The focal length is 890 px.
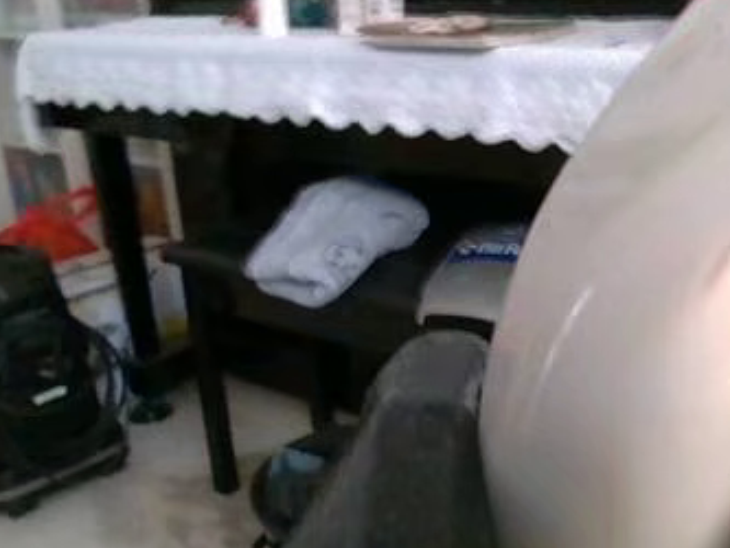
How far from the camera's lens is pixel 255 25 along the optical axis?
4.408ft

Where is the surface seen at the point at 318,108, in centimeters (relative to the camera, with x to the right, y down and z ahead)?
(-5.3, -21.5, 117.1)

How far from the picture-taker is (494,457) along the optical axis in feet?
0.22

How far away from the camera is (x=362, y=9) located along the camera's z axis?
1.21 meters

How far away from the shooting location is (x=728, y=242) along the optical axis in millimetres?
58

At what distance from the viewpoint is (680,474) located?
6.0 cm

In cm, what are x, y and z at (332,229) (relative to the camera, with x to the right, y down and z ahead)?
(-3.7, -6.0, 116.2)

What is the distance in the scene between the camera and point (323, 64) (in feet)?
3.78

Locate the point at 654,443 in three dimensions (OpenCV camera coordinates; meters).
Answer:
(0.020, 0.012, 0.059)

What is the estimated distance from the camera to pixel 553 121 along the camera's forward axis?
3.254 ft

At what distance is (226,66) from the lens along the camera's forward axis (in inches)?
48.94

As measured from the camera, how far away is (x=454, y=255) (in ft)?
3.58
